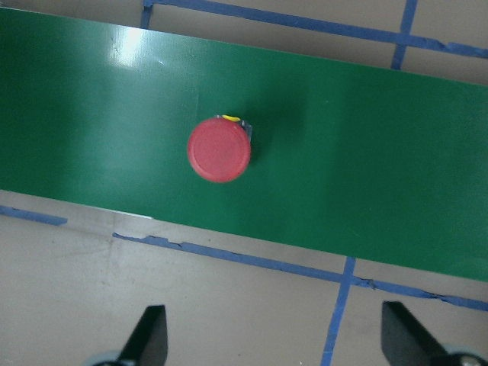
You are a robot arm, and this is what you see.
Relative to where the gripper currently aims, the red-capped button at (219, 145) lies 3 cm left and 7 cm up.
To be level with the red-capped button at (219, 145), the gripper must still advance 5 cm.
